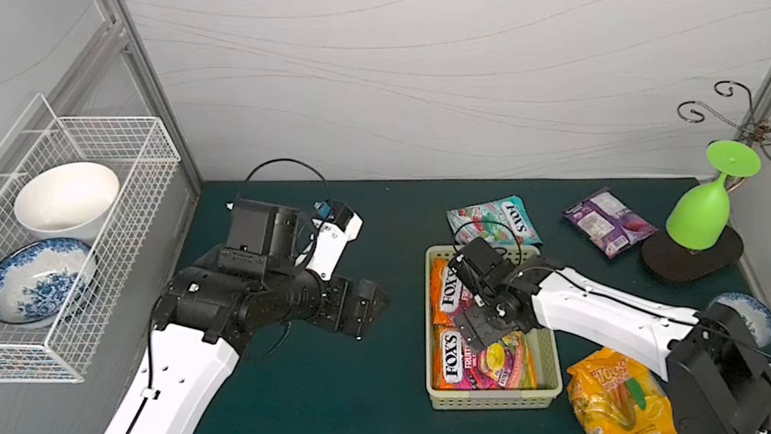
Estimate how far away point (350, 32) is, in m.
0.995
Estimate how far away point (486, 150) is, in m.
1.202
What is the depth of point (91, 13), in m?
0.905
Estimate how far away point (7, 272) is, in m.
0.641
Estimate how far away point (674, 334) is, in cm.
52.8
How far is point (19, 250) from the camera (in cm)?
64.8
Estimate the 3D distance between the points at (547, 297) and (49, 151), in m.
0.694
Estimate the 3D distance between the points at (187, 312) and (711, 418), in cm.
47.4
